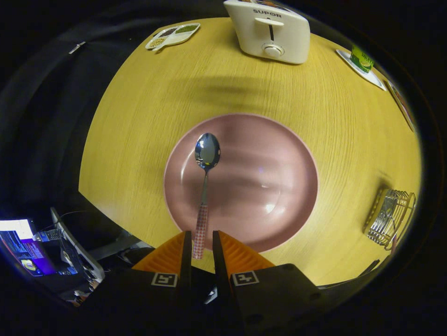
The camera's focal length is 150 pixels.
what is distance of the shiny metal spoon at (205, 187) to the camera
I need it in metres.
about 0.218 metres

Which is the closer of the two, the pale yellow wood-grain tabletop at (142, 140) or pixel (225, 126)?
pixel (225, 126)

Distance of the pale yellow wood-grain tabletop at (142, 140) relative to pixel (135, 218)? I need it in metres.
about 0.183 metres

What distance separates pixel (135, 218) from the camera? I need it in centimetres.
about 25.7 centimetres

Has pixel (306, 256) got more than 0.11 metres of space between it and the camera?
yep

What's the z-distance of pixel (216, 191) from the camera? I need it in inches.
about 8.7 inches

